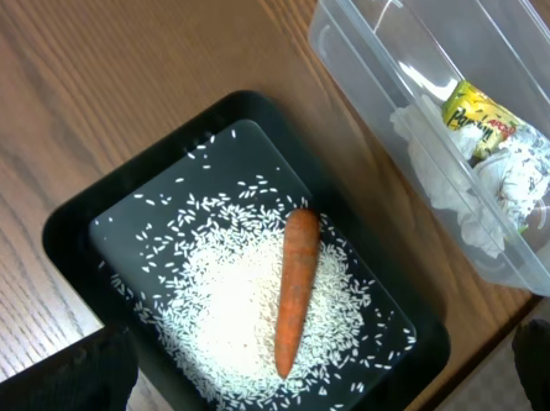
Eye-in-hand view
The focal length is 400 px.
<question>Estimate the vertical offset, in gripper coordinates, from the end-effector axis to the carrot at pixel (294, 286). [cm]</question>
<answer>Down: 12.3 cm.</answer>
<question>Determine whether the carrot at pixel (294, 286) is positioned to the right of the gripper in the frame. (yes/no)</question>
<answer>No.</answer>
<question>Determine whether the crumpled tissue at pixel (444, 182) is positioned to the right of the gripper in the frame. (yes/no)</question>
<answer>Yes.</answer>
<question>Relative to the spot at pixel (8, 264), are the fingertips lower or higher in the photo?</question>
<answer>Lower.</answer>
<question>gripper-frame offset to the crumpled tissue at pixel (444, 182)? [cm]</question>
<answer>Right: 9.6 cm, down: 5.3 cm, forward: 22.1 cm.</answer>
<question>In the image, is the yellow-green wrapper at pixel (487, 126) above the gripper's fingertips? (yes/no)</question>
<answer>Yes.</answer>
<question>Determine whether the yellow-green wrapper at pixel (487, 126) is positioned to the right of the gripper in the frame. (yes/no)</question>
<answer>Yes.</answer>
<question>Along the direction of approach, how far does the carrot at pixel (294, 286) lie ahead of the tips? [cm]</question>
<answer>Approximately 17.9 cm.</answer>
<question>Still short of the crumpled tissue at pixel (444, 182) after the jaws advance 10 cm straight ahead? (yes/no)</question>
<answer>Yes.</answer>
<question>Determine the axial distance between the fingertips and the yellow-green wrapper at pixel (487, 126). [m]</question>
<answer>Approximately 0.273 m.</answer>
